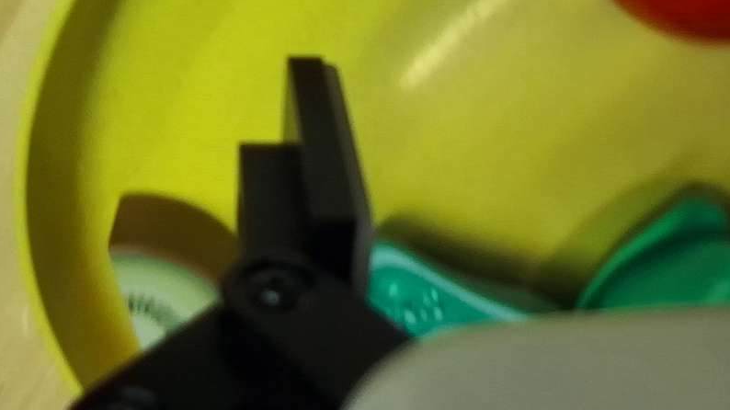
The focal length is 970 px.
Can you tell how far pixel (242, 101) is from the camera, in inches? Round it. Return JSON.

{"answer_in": 8}

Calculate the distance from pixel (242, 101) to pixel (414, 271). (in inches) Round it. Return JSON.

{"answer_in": 2}

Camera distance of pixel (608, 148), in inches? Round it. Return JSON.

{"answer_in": 9}

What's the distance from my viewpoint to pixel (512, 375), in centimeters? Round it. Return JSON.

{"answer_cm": 8}

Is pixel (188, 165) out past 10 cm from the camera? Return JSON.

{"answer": true}

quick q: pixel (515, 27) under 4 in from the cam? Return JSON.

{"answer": false}

